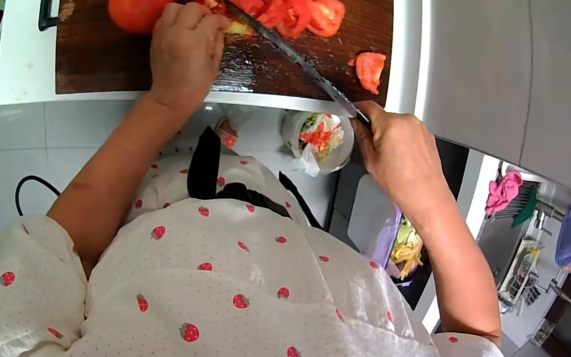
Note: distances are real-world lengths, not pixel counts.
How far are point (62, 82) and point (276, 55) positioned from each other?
26.1cm

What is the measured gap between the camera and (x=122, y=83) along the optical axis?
27.8cm

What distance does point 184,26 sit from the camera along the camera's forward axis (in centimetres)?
24.1

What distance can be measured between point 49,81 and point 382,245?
77.3cm

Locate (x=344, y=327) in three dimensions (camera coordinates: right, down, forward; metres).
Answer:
(0.038, 0.088, 0.160)

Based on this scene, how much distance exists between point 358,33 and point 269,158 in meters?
0.915

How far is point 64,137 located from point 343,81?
1.065 m

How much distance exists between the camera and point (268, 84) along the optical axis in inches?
14.05

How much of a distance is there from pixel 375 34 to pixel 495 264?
3.349ft

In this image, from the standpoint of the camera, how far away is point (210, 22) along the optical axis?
0.255 metres

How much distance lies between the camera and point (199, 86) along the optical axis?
0.269 m

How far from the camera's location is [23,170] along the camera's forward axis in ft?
2.765

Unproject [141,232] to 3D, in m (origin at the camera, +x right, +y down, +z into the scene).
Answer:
(-0.095, 0.036, 0.179)

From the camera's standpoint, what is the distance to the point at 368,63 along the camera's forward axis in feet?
1.205

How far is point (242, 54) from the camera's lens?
0.329m

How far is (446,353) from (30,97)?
21.39 inches

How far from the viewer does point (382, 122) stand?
0.247 metres

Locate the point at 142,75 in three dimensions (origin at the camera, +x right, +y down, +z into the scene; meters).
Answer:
(-0.150, -0.114, 0.280)
